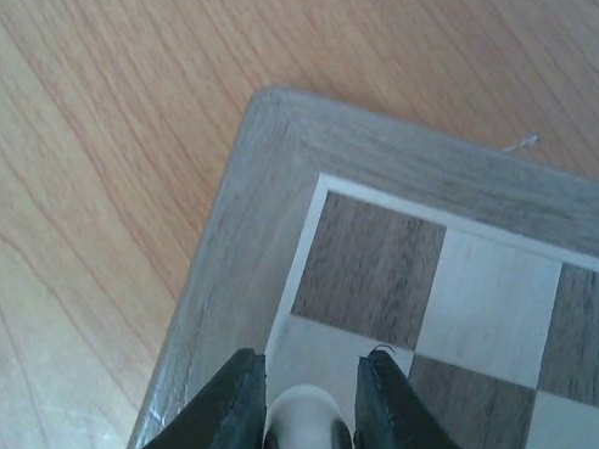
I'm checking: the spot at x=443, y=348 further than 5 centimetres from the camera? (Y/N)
Y
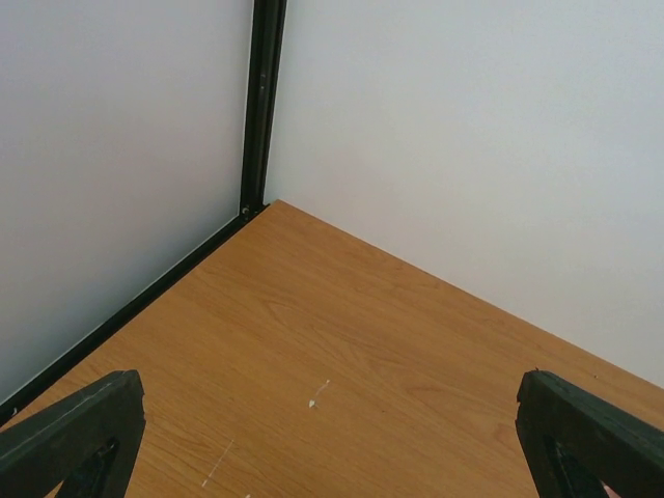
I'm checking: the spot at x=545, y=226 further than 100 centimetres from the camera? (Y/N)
N
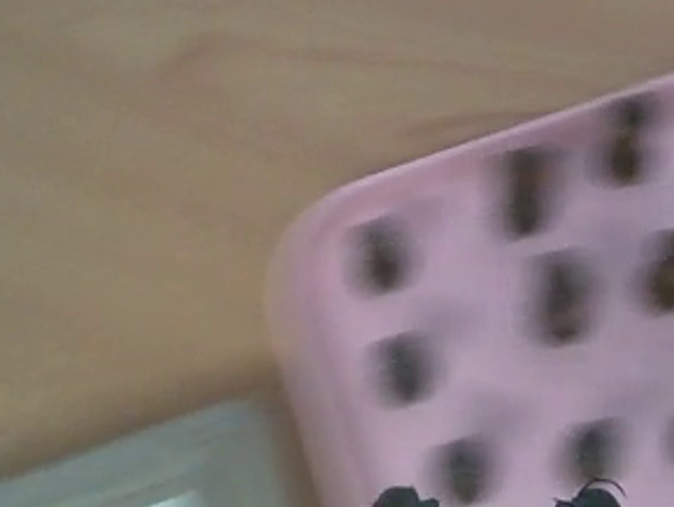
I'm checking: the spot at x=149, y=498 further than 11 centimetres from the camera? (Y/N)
Y
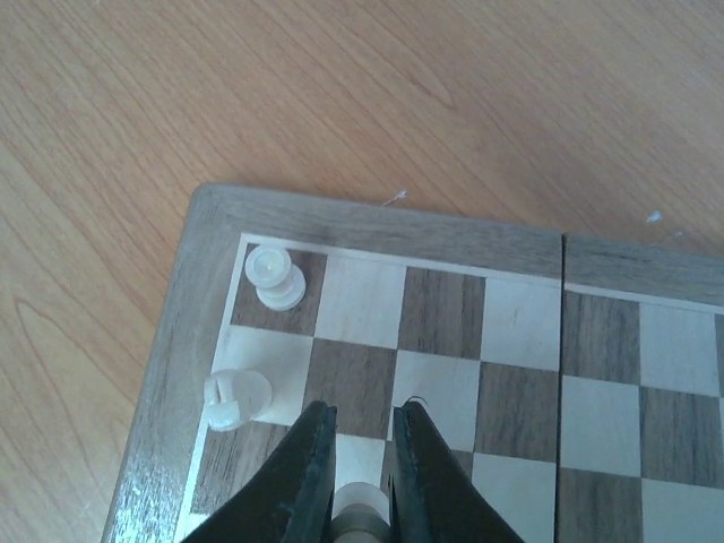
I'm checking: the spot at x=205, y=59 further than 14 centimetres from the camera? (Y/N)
Y
